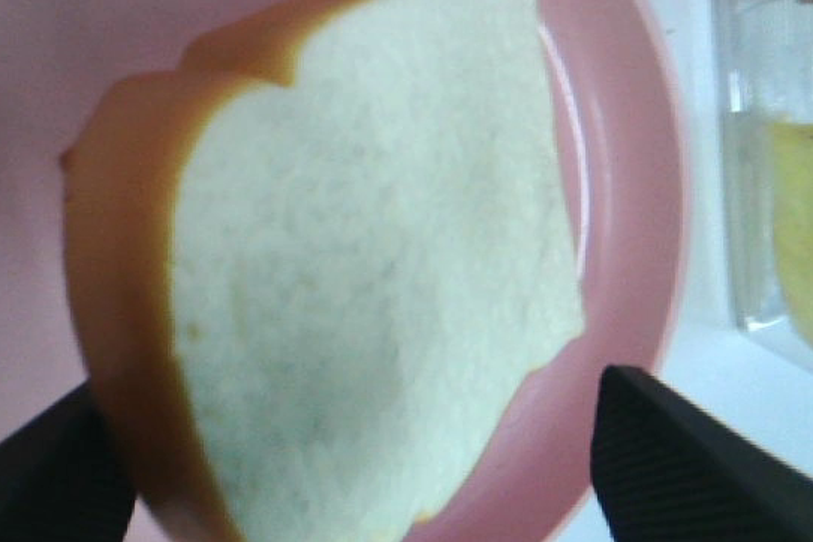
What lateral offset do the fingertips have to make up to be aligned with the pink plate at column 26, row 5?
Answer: My estimate is 0.066 meters left.
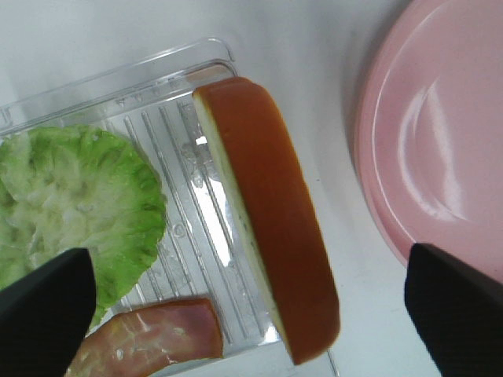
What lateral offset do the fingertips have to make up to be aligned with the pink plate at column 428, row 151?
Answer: My estimate is 0.111 meters right.
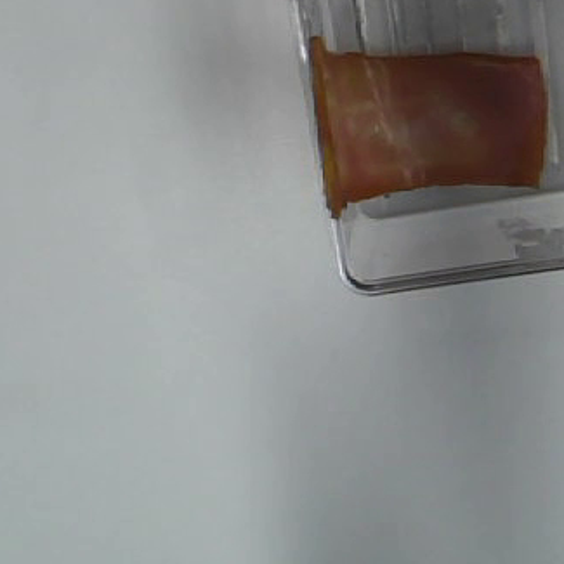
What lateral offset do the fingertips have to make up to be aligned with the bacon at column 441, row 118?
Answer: My estimate is 0.039 meters right.
